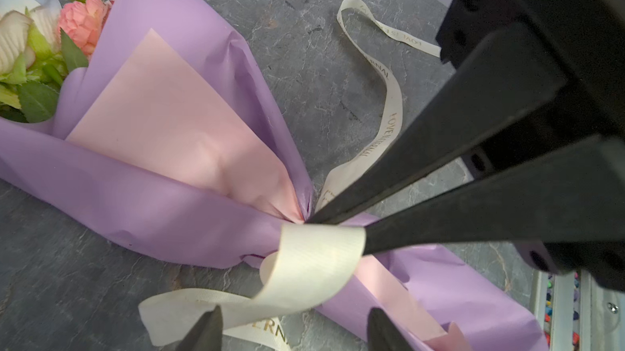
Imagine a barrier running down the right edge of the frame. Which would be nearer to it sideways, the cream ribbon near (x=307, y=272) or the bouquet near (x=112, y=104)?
the cream ribbon
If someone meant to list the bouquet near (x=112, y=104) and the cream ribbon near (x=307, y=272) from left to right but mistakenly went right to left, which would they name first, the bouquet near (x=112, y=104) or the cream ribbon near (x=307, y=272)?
the cream ribbon
